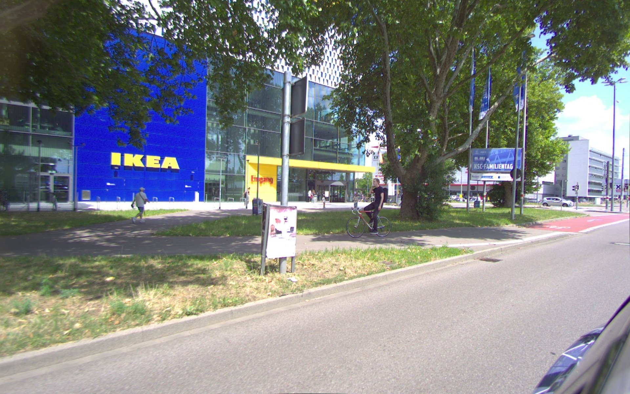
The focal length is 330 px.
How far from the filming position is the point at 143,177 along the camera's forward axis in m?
30.1

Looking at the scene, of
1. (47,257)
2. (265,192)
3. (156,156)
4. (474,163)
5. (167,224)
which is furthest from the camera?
(265,192)

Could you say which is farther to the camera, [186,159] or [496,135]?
[186,159]

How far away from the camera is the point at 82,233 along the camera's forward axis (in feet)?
39.1

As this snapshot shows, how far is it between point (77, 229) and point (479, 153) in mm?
22999

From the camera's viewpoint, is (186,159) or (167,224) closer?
(167,224)

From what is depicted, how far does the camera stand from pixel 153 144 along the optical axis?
3056cm

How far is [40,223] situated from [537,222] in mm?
25082

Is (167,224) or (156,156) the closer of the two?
(167,224)

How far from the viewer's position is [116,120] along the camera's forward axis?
49.6ft

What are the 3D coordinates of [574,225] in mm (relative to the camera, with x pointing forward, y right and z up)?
(16599, 13441, -1583)

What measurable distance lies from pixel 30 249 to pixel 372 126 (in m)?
15.6

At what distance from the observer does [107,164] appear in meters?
28.3

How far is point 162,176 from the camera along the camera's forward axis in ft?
102

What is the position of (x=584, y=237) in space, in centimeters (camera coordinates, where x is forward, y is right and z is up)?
(1193, 1001, -157)

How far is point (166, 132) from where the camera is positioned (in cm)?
3121

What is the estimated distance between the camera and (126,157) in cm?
2903

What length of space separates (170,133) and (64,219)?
16.9 m

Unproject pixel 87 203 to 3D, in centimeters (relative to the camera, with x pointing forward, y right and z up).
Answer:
(2706, -1857, -78)

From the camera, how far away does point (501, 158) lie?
71.2 feet

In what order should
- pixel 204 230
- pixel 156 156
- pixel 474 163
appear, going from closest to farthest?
1. pixel 204 230
2. pixel 474 163
3. pixel 156 156

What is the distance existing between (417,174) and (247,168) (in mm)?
24903

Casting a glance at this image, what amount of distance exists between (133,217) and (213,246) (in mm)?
8857
